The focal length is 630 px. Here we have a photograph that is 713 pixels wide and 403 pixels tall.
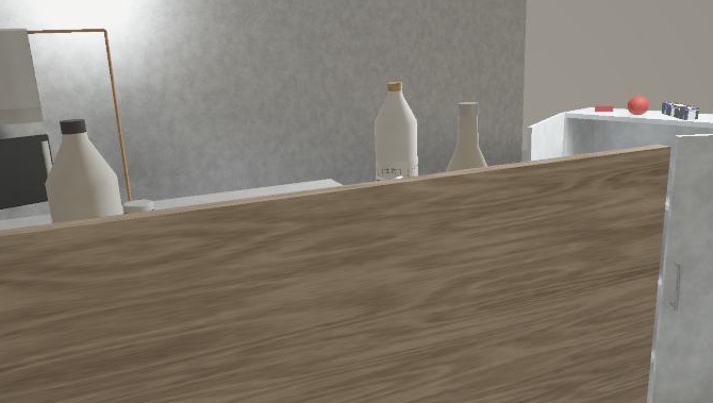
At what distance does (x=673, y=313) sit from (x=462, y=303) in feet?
5.100

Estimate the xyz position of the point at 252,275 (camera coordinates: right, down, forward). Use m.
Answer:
(-0.097, 0.070, 0.592)

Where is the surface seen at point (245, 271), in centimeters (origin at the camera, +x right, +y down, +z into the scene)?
(-10.3, 6.5, 58.8)

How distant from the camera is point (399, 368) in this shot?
67.9 cm

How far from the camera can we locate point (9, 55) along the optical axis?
1.216 metres

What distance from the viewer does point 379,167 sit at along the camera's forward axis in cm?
131.7

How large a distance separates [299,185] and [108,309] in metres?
1.292

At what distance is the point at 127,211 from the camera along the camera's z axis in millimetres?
1212

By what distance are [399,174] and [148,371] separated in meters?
0.779

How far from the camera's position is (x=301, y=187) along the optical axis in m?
1.803

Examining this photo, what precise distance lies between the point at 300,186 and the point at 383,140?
573mm

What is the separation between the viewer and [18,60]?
1.224 meters

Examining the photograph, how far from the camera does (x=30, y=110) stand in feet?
4.139

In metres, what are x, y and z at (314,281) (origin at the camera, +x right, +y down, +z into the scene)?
(-0.041, 0.078, 0.618)

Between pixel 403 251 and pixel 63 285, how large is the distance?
31.7 cm

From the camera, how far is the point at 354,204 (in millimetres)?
617

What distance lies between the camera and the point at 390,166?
4.258ft

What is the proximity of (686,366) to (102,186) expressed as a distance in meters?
1.903
